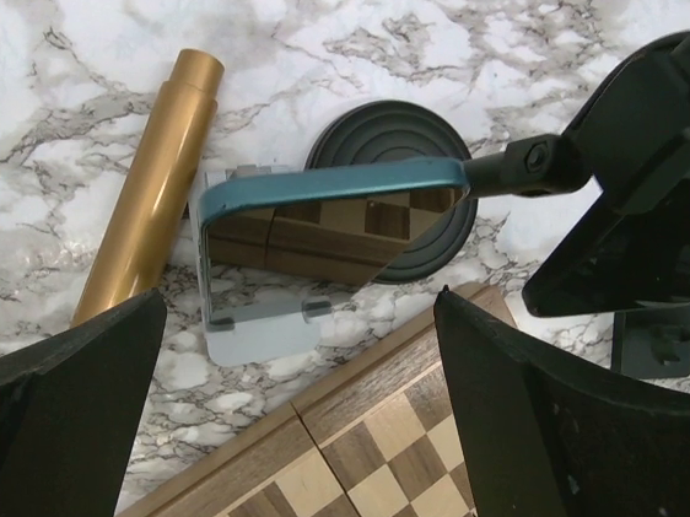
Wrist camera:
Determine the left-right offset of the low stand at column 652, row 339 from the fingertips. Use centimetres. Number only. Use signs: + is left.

-25.3

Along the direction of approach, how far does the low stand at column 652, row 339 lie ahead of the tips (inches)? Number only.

3.5

